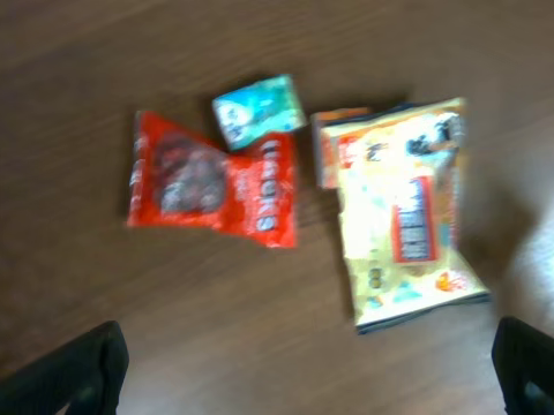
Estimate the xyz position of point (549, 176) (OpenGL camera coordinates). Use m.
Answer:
(0.302, 0.034, -0.384)

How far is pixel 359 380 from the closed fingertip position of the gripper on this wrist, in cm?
35.8

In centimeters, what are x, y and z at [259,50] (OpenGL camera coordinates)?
(-1.8, 16.1, -38.7)

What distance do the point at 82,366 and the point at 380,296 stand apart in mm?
324

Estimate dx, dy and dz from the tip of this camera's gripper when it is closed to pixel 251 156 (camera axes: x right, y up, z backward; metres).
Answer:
(-0.032, 0.082, -0.262)

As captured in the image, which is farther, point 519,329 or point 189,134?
point 189,134

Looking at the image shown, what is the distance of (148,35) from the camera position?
1.279 ft

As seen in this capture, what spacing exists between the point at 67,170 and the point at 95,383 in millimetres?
364

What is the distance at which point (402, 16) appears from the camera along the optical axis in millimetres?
380

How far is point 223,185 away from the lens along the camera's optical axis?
0.358m

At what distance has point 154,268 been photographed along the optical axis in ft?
1.327

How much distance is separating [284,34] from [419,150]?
18.3 centimetres

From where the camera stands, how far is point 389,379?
0.404m

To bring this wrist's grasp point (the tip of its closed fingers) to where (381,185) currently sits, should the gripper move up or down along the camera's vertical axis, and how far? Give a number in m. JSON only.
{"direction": "up", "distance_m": 0.056}

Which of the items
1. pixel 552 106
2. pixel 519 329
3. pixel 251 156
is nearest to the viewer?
pixel 519 329

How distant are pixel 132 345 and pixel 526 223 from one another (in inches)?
17.65

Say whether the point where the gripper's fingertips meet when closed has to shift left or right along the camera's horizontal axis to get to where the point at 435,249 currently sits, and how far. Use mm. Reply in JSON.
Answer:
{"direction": "right", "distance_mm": 141}

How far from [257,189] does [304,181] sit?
59 millimetres

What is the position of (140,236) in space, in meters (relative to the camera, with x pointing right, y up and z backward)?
(-0.140, -0.030, -0.403)

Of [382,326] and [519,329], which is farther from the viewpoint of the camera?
[382,326]

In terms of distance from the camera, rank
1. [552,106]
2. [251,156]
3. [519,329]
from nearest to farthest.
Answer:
[519,329] < [251,156] < [552,106]

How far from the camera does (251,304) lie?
1.325 feet

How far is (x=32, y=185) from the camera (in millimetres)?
403

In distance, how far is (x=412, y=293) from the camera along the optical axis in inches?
14.01

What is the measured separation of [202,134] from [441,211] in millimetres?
250

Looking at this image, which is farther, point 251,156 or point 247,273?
point 247,273

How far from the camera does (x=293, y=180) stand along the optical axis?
0.358 m
